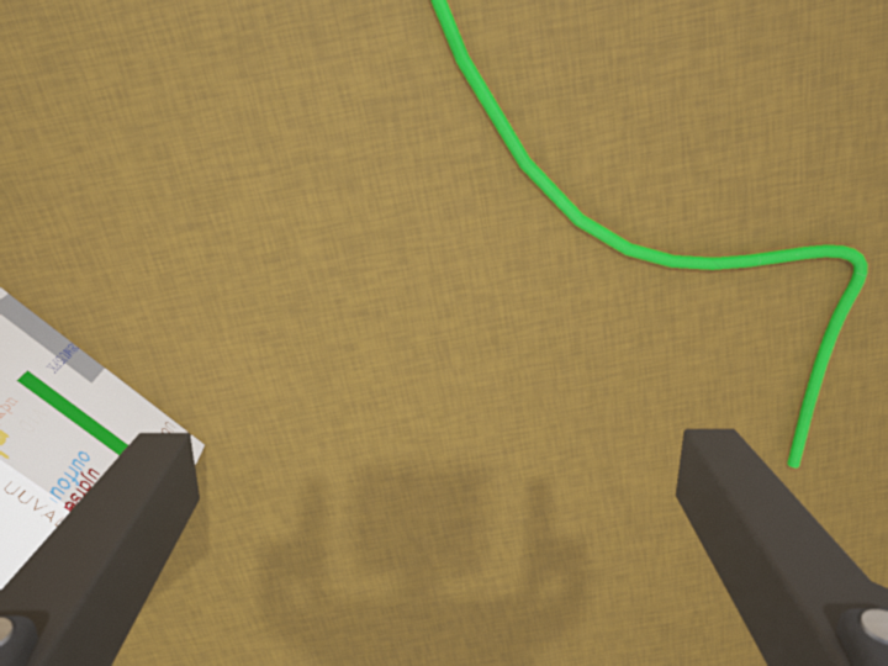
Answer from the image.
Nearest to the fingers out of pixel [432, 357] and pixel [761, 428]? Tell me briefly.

The answer is pixel [432, 357].

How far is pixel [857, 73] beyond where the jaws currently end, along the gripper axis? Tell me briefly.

That'd be 185 millimetres.

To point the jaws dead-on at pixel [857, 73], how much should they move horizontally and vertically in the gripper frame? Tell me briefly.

Correction is 159 millimetres right and 57 millimetres up.

